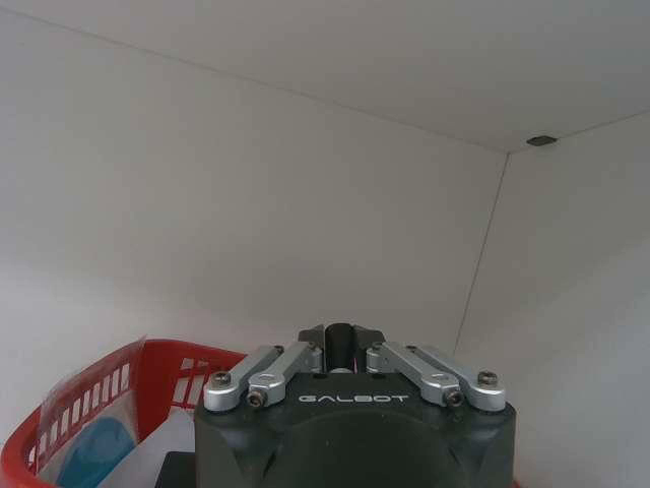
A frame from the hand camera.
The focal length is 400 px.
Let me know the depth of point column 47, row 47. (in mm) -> 297
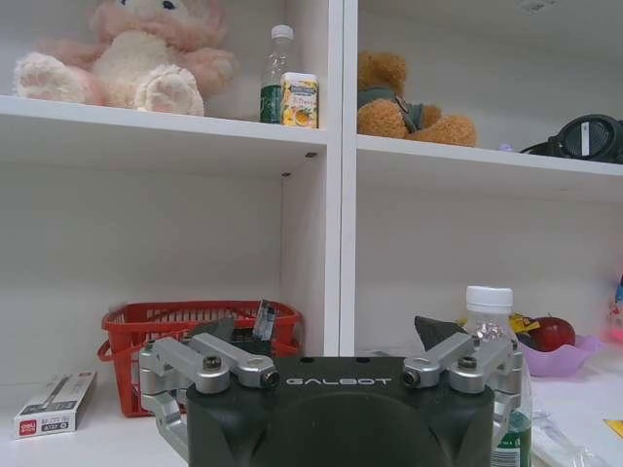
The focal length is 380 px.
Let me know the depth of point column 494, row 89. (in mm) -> 814
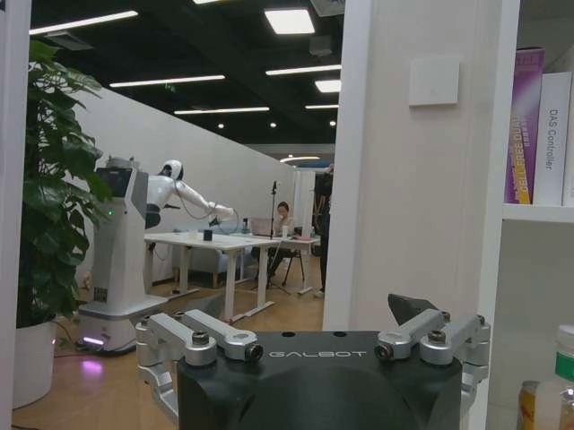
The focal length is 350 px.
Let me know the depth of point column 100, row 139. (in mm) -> 3668
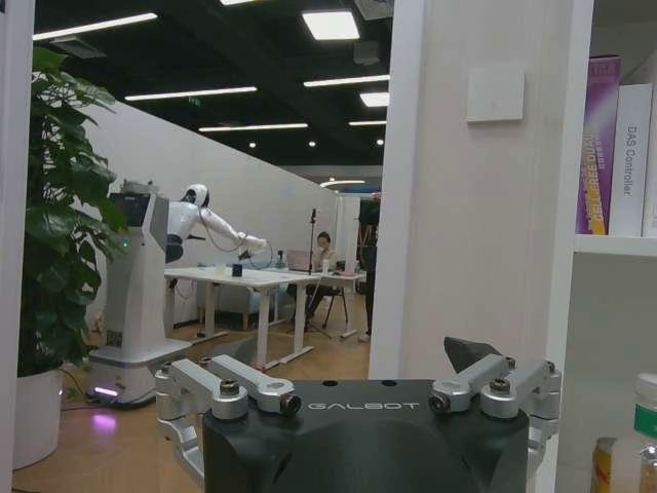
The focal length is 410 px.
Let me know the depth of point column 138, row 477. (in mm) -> 1732
